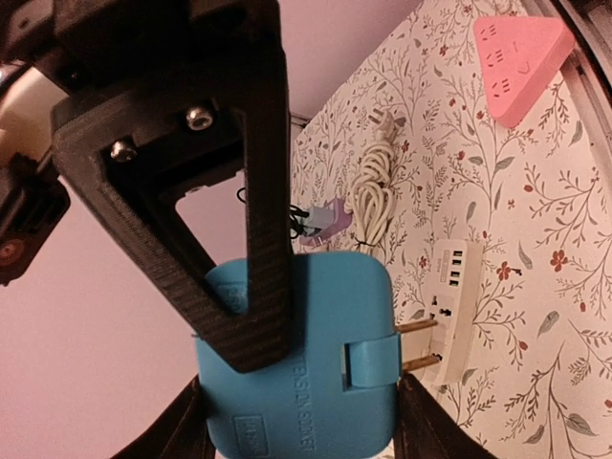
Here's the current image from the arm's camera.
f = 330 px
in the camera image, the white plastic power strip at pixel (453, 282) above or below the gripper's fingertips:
Above.
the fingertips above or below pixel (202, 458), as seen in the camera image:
Above.
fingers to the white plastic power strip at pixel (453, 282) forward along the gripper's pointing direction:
7.7in.
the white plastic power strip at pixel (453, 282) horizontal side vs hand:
Right.
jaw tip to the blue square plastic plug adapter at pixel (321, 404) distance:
0.6in.
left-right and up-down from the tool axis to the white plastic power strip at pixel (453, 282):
6.1in right, 3.9in down.
